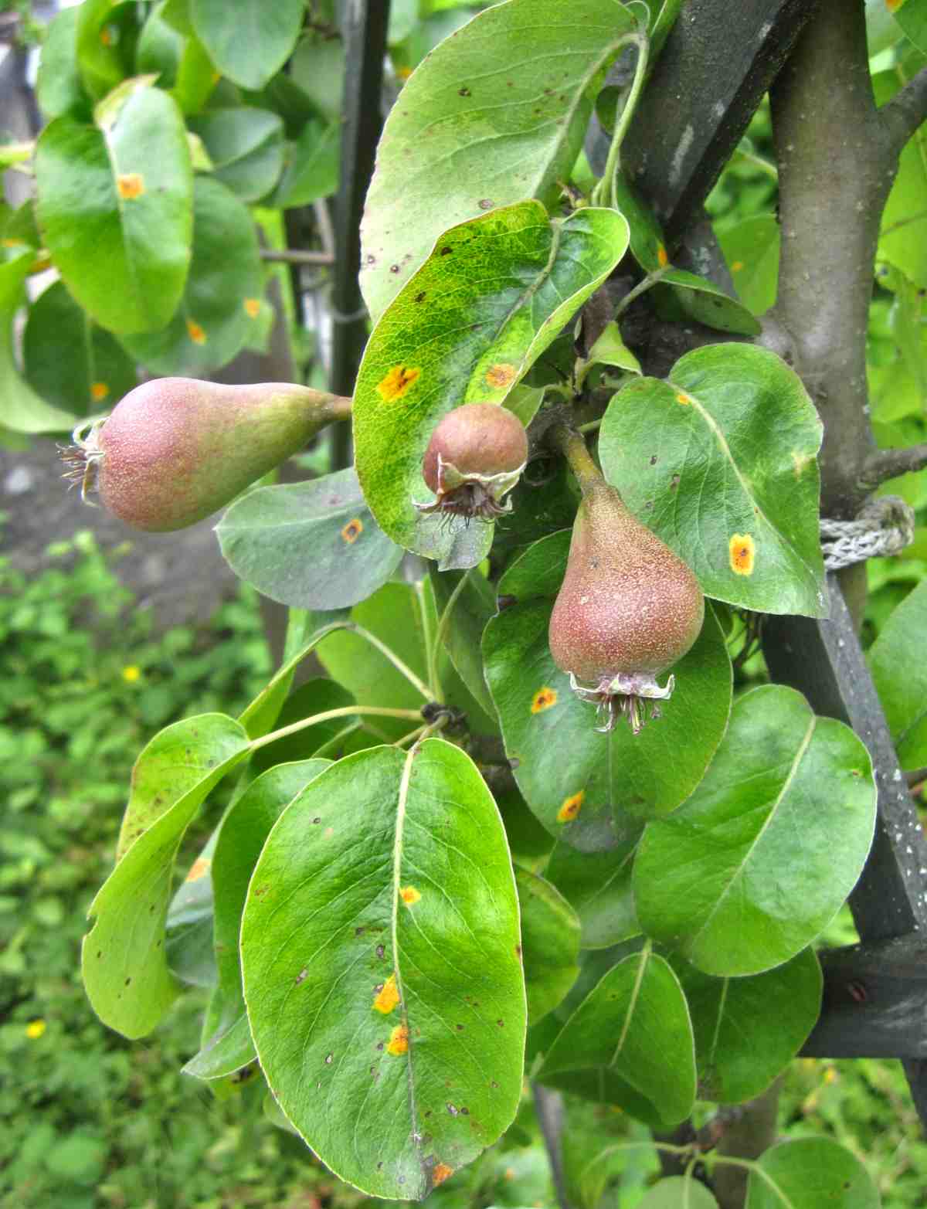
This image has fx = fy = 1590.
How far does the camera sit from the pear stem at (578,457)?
257 millimetres
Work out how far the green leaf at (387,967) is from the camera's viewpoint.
255 millimetres
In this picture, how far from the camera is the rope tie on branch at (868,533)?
297 millimetres
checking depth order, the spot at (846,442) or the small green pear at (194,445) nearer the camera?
The small green pear at (194,445)
